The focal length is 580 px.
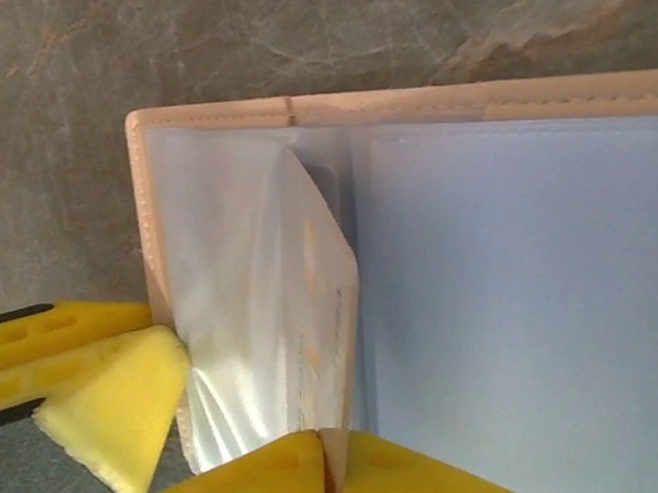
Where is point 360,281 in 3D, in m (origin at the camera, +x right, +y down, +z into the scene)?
(0.006, 0.007, 0.111)

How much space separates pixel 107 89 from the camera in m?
0.178

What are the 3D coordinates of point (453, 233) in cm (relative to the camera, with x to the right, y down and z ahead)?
(2.0, -0.2, 9.3)

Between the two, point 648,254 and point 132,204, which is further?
point 132,204

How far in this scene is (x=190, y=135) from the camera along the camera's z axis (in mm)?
139

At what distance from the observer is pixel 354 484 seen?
0.240ft

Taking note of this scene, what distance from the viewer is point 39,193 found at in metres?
0.234

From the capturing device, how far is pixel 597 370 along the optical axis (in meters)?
0.078

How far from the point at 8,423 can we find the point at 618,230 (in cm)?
11.8

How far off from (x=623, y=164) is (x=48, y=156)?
0.683 ft

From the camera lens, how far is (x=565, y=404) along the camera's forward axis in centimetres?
8.3

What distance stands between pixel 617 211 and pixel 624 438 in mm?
31

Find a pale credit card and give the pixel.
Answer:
(324, 291)

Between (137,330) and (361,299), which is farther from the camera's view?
(137,330)

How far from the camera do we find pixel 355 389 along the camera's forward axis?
11.8 centimetres

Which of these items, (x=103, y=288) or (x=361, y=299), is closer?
(x=361, y=299)

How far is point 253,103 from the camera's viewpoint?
5.12 inches

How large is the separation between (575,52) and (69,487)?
0.130 meters
